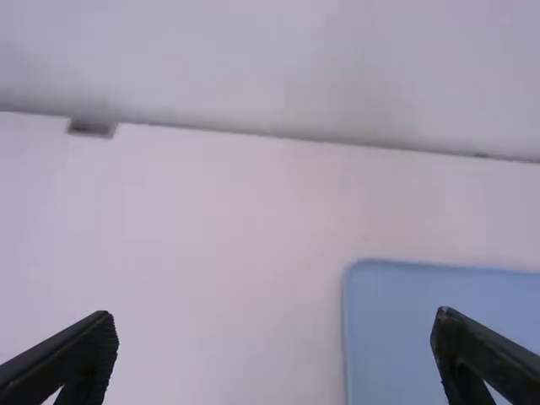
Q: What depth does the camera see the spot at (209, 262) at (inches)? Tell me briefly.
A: I'd say 15.2 inches.
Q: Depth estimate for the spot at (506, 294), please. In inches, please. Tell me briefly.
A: Close to 15.4 inches.
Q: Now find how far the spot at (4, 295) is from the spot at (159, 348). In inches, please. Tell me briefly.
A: Estimated: 7.0 inches.
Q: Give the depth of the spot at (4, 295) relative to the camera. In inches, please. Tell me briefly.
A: 13.7 inches or so.
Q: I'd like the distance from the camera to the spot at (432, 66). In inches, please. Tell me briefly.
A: Looks like 15.0 inches.
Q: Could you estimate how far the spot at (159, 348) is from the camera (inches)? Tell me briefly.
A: Maybe 13.3 inches.
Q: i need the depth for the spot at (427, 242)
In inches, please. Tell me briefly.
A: That's 16.6 inches.
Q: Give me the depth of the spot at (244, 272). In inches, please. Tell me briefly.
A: About 15.1 inches from the camera.
